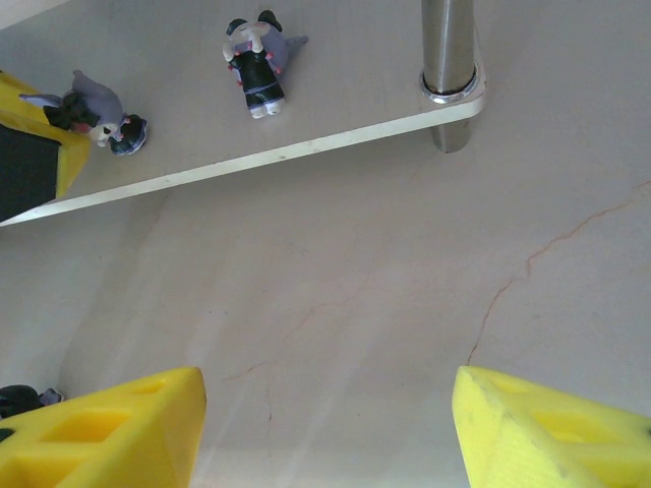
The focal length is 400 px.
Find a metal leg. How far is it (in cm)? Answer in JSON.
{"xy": [449, 19], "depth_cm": 17.1}
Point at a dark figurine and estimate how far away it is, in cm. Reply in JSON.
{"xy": [89, 111], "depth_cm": 23.4}
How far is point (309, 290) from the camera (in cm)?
28.0
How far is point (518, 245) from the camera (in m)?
0.24
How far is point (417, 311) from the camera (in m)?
0.25
